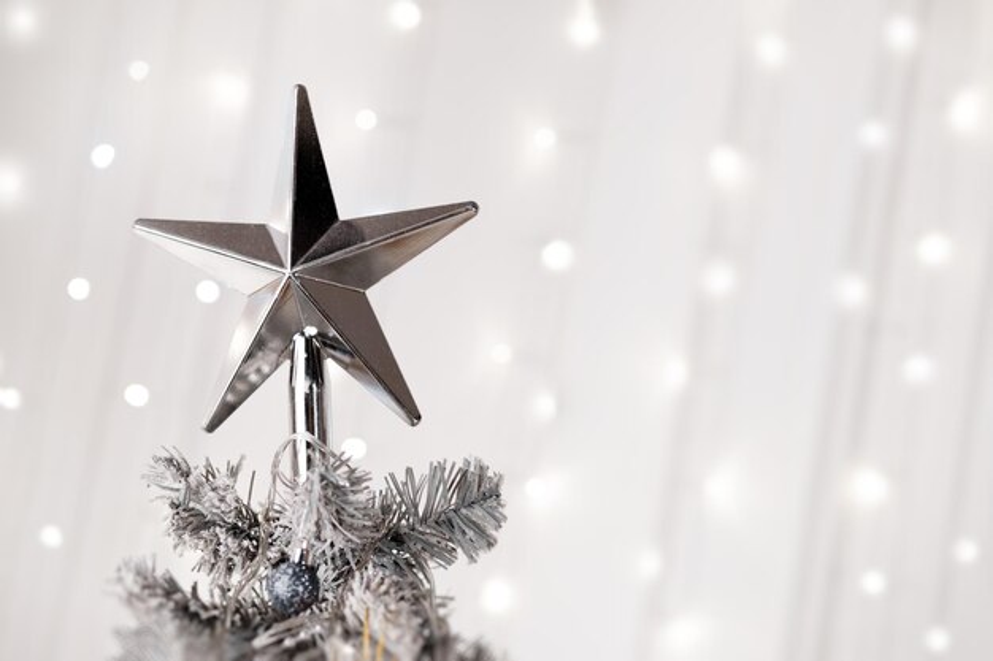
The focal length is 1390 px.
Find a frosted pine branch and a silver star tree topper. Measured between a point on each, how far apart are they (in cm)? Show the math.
Frosted pine branch: pixel (208, 514), depth ≈ 56.1 cm
Silver star tree topper: pixel (306, 282), depth ≈ 59.5 cm
Difference across the image ≈ 10.1 cm
Depth difference = 59.5 - 56.1 = 3.4 cm
Straight-line distance = sqrt(difference across the image^2 + depth difference^2) = sqrt(10.1^2 + 3.4^2) = 10.7 cm
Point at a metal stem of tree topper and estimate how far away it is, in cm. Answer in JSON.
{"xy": [308, 414], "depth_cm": 58.0}
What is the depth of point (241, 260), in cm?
60.0
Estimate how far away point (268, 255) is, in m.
0.600
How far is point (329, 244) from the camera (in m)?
0.608
